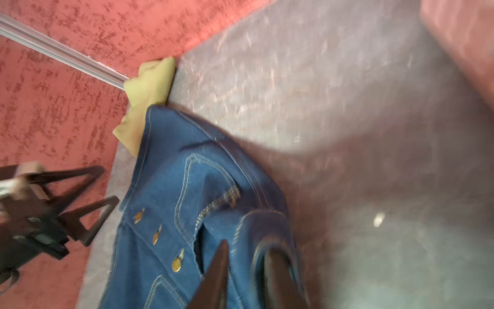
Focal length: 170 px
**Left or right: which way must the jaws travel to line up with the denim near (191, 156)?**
Left.

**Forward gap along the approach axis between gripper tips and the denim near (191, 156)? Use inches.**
6.7 in.

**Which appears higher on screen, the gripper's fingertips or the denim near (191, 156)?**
The denim near (191, 156).

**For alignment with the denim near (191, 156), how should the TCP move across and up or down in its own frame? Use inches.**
Left by 3.2 in / down by 1.4 in.

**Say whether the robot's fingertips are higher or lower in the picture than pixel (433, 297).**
Higher.

